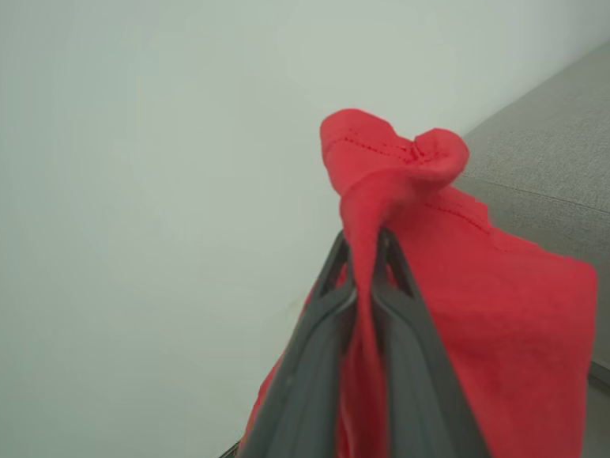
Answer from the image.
Of point <539, 54> and point <91, 213>, the one with the larger depth is point <539, 54>.
The camera is separated from point <79, 94> by 41.0 centimetres.
Point <90, 49> and point <128, 164> sit about 11.8 centimetres from each other.
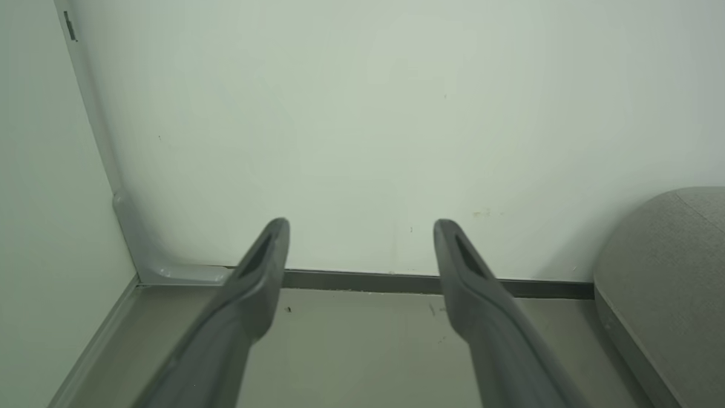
Of point <437, 307> and point <139, 26>, the one with the larger depth is point <437, 307>.
The camera is separated from point <269, 204> by 65.9 centimetres.
Point <556, 130> and point <94, 122> sit about 72.6 centimetres from each other.
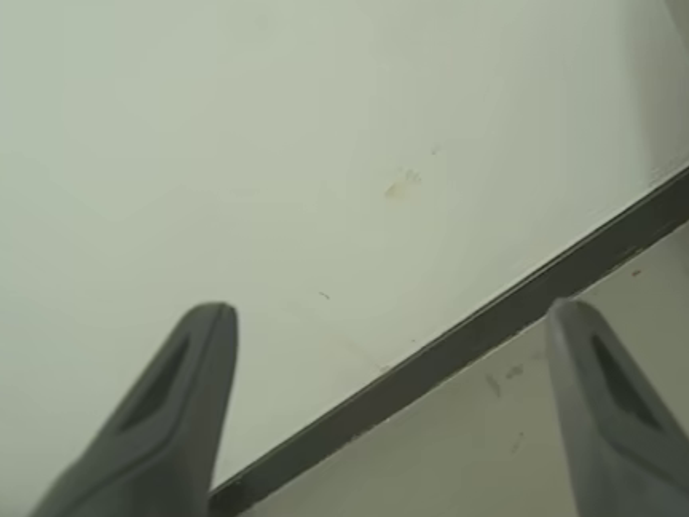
Of point <254, 393> and point <91, 53>, the one with the larger depth is point <254, 393>.
The camera is separated from point <345, 256> by 68.8 centimetres.
Point <91, 53> and point <677, 337> sit about 49.2 centimetres from each other.
